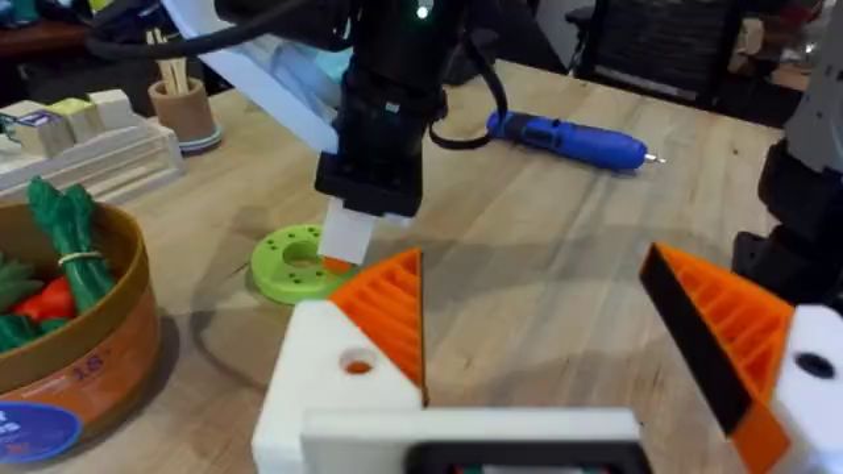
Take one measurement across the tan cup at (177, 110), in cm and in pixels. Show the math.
True size ≈ 5.5 cm
Opposite edges: (159, 116), (208, 102)
Apparent size = √((208 − 159)² + (116 − 102)²) = 51 px
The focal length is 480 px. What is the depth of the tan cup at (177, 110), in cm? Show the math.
Distance from the camera = focal length × true size ÷ apparent size = 480 × 5.5 ÷ 51 = 51.8 cm
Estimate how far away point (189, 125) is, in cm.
54.6
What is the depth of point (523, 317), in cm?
39.7
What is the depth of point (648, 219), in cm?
53.3
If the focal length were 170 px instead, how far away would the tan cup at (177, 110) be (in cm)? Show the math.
Distance from the camera = focal length × true size ÷ apparent size = 170 × 5.5 ÷ 51 = 18.3 cm
